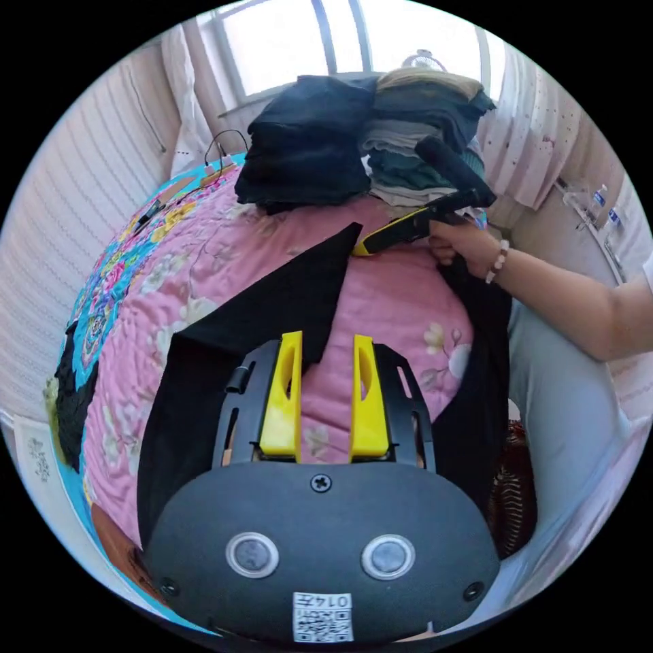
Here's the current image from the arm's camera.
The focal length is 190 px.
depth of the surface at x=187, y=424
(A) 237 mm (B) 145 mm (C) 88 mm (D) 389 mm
(A) 237 mm
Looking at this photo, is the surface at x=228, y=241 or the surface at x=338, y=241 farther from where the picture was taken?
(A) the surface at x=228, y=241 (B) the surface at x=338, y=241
(A) the surface at x=228, y=241
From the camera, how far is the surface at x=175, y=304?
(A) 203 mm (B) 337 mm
(B) 337 mm
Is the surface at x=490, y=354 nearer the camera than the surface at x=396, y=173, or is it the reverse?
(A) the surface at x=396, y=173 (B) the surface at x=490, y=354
(B) the surface at x=490, y=354
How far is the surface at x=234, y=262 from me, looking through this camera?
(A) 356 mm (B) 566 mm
(A) 356 mm
